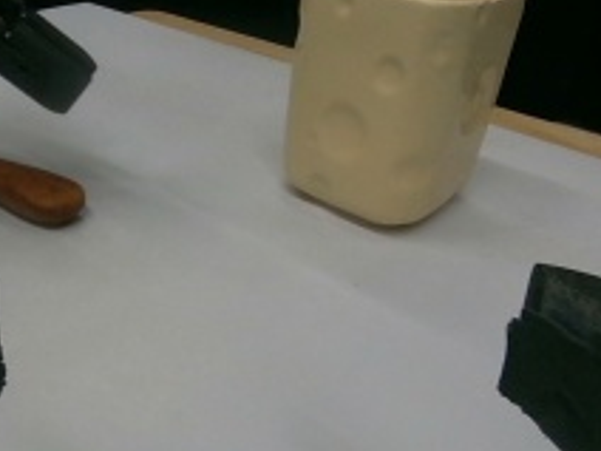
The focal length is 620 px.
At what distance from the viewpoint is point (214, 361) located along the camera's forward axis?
0.744 ft

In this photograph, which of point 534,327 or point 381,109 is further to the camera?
point 381,109

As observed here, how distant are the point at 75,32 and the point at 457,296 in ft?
1.50

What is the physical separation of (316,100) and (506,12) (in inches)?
3.48

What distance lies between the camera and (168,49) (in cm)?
54.8

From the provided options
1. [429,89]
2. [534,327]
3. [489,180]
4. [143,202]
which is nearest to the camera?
[534,327]

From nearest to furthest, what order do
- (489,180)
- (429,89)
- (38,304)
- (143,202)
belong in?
(38,304) → (429,89) → (143,202) → (489,180)

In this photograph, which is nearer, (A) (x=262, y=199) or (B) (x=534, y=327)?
(B) (x=534, y=327)

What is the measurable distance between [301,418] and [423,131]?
5.66 inches

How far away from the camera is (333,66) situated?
11.55 inches

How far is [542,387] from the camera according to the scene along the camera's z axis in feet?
0.30

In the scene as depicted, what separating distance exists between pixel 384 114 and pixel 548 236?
113 millimetres

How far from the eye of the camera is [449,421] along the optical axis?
21.9 cm

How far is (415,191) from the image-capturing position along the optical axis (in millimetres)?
308

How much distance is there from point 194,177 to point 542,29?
61.16 inches

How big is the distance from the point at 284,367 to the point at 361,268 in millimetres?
78

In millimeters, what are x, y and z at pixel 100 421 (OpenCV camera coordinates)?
(-67, 66, 195)

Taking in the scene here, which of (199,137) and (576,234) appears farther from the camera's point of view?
(199,137)

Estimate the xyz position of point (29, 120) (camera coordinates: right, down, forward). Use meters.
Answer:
(-0.181, -0.071, 0.394)

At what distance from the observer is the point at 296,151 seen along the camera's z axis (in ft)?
1.07

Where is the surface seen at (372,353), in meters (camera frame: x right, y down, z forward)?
(0.027, 0.049, 0.242)

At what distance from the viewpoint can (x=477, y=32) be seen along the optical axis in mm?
277

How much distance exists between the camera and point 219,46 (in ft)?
1.86
